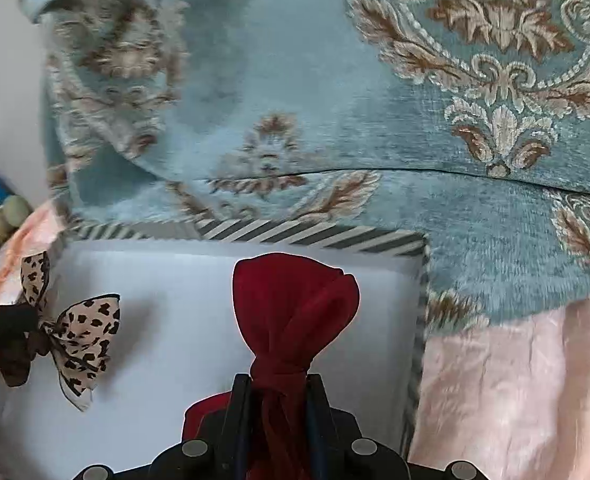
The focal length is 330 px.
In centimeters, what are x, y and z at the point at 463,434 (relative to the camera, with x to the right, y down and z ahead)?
(8.4, 8.8, 12.1)

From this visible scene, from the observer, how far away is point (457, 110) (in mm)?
184

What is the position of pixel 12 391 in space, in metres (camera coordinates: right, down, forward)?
(-0.265, 0.126, 0.195)

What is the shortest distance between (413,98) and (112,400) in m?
0.283

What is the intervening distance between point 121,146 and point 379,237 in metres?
0.257

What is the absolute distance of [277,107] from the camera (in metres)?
0.235

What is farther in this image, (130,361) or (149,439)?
(130,361)

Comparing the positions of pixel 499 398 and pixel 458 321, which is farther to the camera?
pixel 458 321

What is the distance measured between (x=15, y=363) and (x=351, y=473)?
21.9 centimetres

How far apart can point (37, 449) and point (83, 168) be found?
27.7 cm

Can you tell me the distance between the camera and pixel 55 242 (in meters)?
0.266

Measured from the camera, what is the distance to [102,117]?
258 millimetres

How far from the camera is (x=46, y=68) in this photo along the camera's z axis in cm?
24.5

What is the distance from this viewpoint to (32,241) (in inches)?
14.18

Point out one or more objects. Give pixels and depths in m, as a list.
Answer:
- red bow (294, 302): 0.111 m

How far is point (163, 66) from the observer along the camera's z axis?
24.9 centimetres

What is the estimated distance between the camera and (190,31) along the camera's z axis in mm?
205

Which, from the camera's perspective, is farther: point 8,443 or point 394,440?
point 8,443
